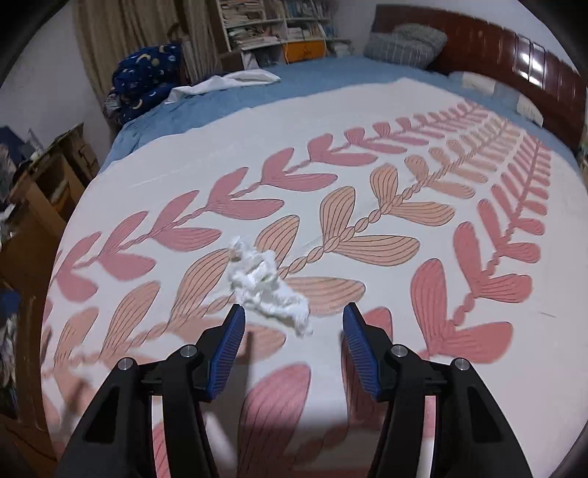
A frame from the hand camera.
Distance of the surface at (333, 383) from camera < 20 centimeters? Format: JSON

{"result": true}

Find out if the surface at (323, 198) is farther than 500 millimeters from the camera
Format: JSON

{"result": false}

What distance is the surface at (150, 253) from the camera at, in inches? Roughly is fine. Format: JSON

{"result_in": 8}

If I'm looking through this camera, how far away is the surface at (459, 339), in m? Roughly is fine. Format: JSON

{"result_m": 0.12}

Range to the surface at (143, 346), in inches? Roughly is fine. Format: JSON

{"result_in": 5}

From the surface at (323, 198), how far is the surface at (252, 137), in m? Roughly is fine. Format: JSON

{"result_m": 0.21}

